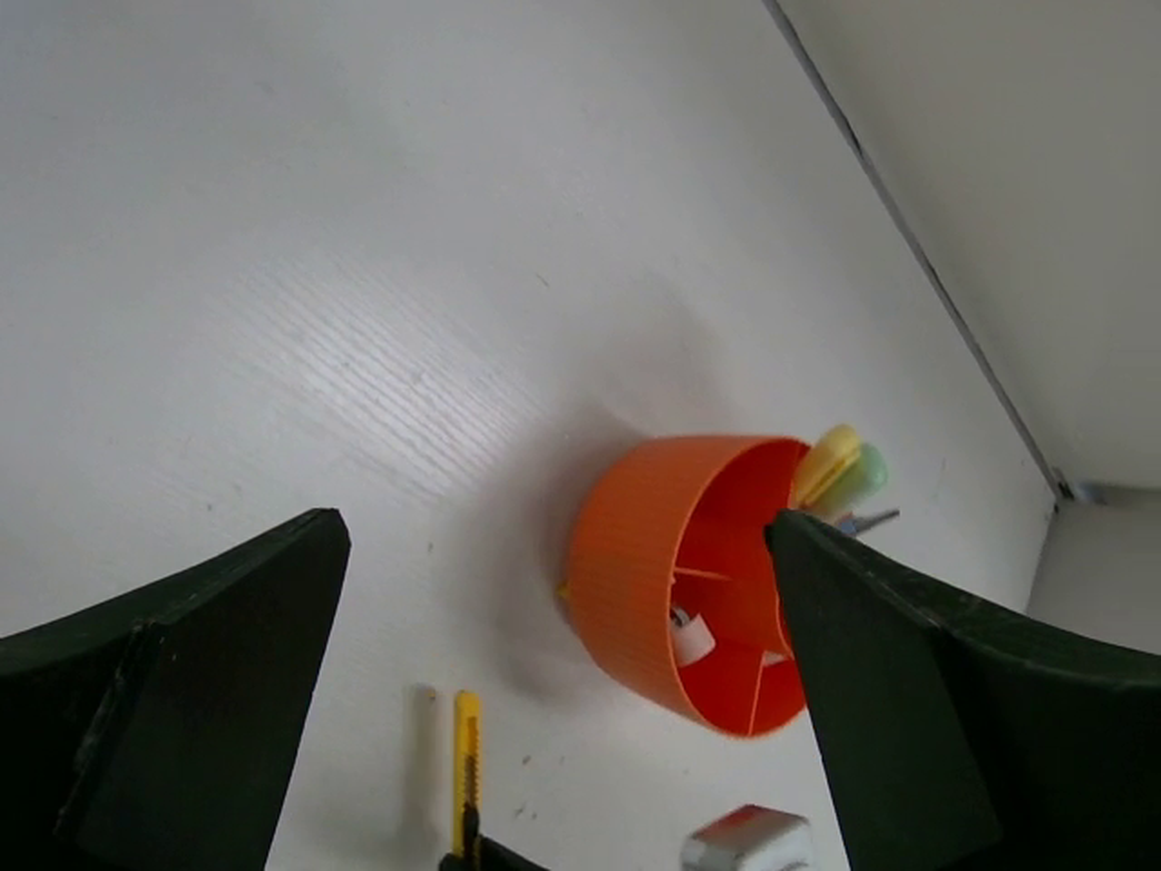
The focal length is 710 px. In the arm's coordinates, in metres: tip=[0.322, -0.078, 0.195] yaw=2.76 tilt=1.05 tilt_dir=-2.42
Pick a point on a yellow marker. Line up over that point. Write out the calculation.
Yellow marker: at (831, 454)
Spot straight below the gripper: (293, 485)
Gap right in the picture: about 0.211 m
Gap up in the picture: about 0.010 m
Picture right, in the arm's axes = (cos(yaw), sin(yaw)) = (cos(2.76), sin(2.76)) = (-0.928, 0.372)
Picture up, in the arm's axes = (-sin(yaw), cos(yaw)) = (-0.372, -0.928)
Move = gap right * picture right + gap up * picture up = 0.211 * (-0.928, 0.372) + 0.010 * (-0.372, -0.928) = (-0.200, 0.069) m
New position = tip + move = (0.322, -0.078) + (-0.200, 0.069) = (0.122, -0.009) m
Length of the move = sqrt((-0.200)^2 + 0.069^2) = 0.212 m
Lined up to begin with (within 0.02 m)? 0.212 >= 0.02, so no
